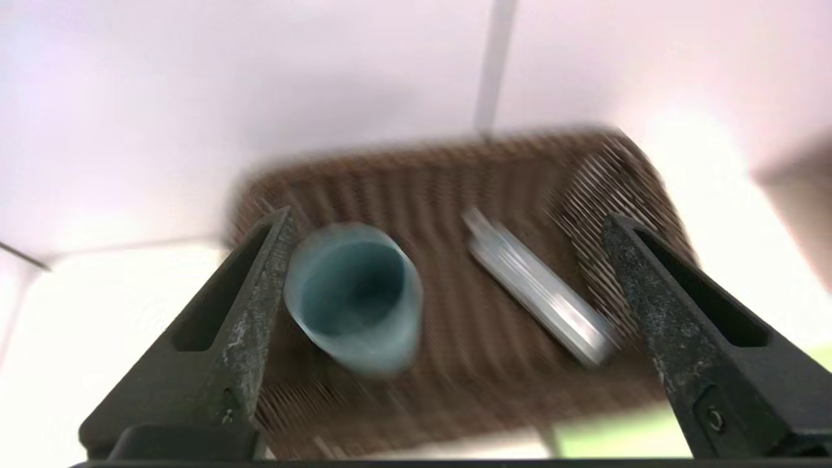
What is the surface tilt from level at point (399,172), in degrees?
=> 84
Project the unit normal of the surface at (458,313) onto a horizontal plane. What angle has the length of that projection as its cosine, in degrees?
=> 89
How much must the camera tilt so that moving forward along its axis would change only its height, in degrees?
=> 28
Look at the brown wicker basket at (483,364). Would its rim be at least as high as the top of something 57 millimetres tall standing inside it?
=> yep
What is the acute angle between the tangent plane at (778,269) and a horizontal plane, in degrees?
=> 0
